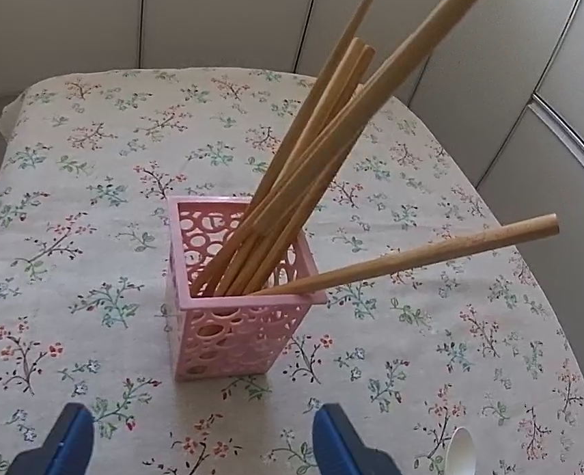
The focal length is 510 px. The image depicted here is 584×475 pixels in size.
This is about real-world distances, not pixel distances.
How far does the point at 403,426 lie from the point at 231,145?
32.8 cm

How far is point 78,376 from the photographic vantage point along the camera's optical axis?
233 millimetres

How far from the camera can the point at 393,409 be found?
0.952ft

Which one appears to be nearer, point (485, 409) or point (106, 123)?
point (485, 409)

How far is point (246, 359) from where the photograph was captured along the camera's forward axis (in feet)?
0.836

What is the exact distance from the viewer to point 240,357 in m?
0.251

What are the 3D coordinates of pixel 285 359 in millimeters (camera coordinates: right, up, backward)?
(-3, -86, -291)

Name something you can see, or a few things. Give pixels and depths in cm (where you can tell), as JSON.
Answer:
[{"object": "pink perforated holder", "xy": [242, 299], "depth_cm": 19.5}, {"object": "white spoon", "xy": [460, 470], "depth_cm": 26.4}, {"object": "table", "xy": [57, 395]}]

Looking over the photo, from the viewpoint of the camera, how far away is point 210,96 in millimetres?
512

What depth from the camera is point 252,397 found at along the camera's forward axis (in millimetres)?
264

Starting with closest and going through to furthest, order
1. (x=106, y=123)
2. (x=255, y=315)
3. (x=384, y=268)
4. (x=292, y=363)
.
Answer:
(x=384, y=268), (x=255, y=315), (x=292, y=363), (x=106, y=123)

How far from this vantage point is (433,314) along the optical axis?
0.367 meters

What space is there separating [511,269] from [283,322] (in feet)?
1.167

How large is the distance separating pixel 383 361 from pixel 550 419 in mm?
204

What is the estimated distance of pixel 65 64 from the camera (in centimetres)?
81.9

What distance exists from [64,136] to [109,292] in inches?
8.65

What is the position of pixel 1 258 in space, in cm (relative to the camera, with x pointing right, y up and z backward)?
(-22.8, -1.0, -27.7)

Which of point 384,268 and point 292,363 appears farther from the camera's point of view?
point 292,363
